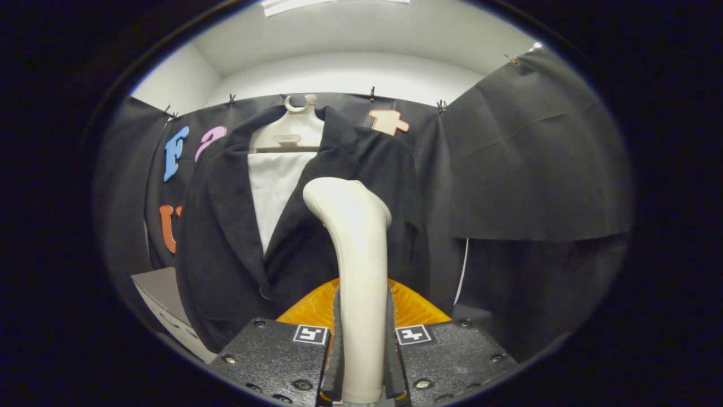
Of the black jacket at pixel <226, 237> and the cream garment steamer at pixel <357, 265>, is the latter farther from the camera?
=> No
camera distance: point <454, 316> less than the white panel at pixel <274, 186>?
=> No
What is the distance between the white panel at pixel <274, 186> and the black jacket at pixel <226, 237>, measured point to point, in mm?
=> Approximately 103 mm
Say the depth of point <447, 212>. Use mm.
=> Approximately 751 mm
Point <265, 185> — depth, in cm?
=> Approximately 21.9 cm
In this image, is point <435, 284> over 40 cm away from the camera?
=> Yes
